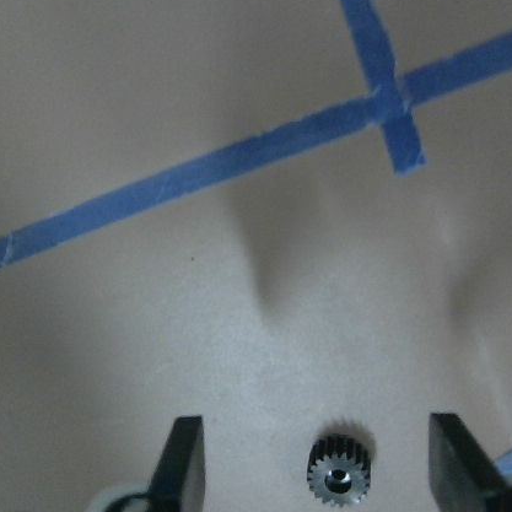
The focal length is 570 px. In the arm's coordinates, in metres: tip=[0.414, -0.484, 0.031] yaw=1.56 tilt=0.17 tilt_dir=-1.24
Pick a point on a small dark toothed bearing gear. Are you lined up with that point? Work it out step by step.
Small dark toothed bearing gear: at (339, 463)
Going straight down, the gripper lands at: (324, 386)
Error right in the image ≈ 0.005 m
Error up in the image ≈ -0.024 m
Image right, in the arm's axes = (cos(yaw), sin(yaw)) = (cos(1.56), sin(1.56)) = (0.011, 1.000)
Image up, in the arm's axes = (-sin(yaw), cos(yaw)) = (-1.000, 0.011)
Move = error right × image right + error up × image up = 0.005 × (0.011, 1.000) + (-0.024) × (-1.000, 0.011) = (0.024, 0.005) m
Target = tip + move = (0.414, -0.484) + (0.024, 0.005) = (0.438, -0.479) m
Length of the move = √(0.024² + 0.005²) = 0.025 m
Lined up (within 0.02 m)? 0.025 ≥ 0.02, so no
